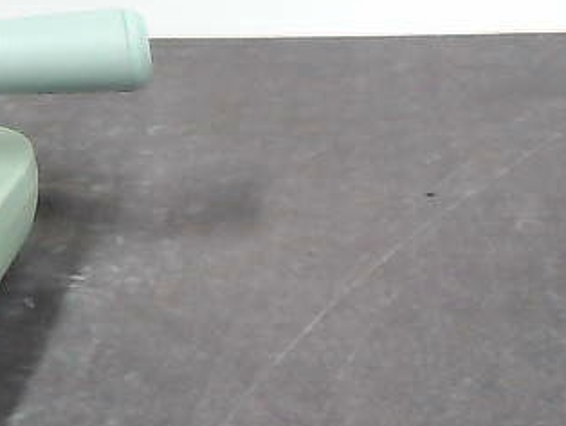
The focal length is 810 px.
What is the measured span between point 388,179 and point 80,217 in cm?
17.4

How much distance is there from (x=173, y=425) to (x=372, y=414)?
74 millimetres

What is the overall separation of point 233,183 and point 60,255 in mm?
113

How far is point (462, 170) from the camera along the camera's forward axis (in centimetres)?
47.9

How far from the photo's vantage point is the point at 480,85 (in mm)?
602

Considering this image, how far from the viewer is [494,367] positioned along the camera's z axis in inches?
12.60

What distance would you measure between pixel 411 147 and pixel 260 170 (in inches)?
3.85

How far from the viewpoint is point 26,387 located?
1.030 feet

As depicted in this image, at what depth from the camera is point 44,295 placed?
1.217 ft

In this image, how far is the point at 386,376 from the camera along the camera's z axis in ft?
1.039

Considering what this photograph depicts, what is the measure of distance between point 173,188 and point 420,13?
336 mm

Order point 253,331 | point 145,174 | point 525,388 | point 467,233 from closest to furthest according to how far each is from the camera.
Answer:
point 525,388 < point 253,331 < point 467,233 < point 145,174

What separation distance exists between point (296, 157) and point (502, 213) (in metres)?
0.131

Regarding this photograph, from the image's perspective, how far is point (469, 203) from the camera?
1.457 feet

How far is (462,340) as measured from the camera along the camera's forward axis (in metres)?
0.336

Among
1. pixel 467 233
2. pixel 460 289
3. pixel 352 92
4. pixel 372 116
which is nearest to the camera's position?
pixel 460 289

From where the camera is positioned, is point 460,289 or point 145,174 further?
point 145,174

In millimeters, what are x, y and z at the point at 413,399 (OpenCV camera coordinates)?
(50, 71, 305)

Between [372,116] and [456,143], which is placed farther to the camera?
[372,116]

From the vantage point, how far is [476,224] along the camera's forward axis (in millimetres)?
422

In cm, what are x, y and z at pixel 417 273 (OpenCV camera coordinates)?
(6.3, 2.9, 38.2)

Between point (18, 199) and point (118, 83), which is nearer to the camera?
point (118, 83)

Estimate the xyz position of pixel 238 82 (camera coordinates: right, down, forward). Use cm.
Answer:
(-3.3, -9.7, 61.8)
